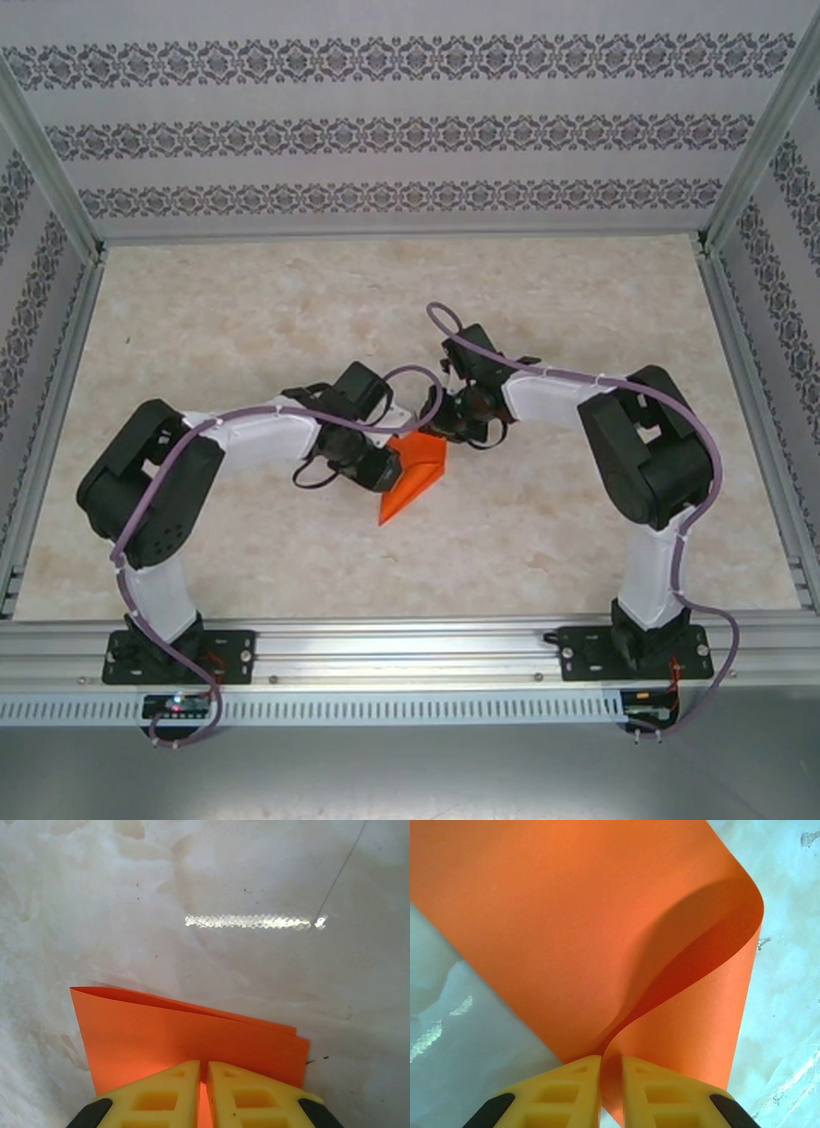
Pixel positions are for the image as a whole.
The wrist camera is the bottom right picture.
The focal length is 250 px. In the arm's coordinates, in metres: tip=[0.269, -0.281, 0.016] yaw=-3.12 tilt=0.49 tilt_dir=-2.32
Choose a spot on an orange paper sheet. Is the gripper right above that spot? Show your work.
Orange paper sheet: pixel (570, 929)
Where the gripper would land: (613, 1068)
Offset right in the image ≈ -0.015 m
Offset up in the image ≈ 0.050 m
Image right, in the arm's axes = (cos(yaw), sin(yaw)) = (cos(-3.12), sin(-3.12)) = (-1.000, -0.022)
Image up, in the arm's axes = (-sin(yaw), cos(yaw)) = (0.022, -1.000)
Move = offset right * image right + offset up * image up = -0.015 * (-1.000, -0.022) + 0.050 * (0.022, -1.000) = (0.016, -0.050) m
Goal = tip + move = (0.269, -0.281) + (0.016, -0.050) = (0.285, -0.331) m
Distance to move = sqrt(0.016^2 + (-0.050)^2) = 0.052 m
Lined up (within 0.02 m)? 0.052 >= 0.02, so no
